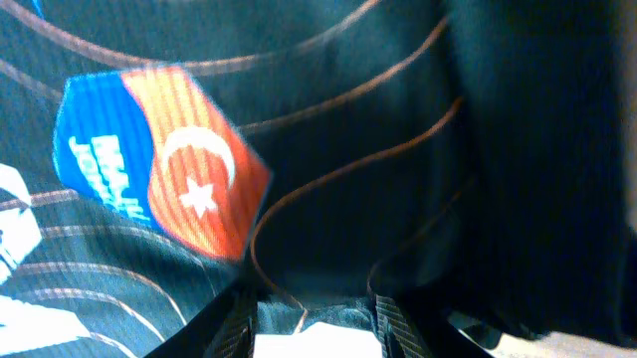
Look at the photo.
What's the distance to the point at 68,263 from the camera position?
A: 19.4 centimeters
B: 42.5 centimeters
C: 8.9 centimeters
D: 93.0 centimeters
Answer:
C
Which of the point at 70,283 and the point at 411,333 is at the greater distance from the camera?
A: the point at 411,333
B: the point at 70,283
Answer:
B
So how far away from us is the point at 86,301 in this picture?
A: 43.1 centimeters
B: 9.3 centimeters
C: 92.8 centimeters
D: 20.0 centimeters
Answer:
B
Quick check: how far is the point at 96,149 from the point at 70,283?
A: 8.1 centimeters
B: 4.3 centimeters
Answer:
B
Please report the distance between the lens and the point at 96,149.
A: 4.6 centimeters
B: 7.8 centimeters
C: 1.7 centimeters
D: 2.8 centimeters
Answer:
B
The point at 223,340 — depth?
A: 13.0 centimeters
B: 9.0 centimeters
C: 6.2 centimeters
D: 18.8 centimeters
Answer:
C
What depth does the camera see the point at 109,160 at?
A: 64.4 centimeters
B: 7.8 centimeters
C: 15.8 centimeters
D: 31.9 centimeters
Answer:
B
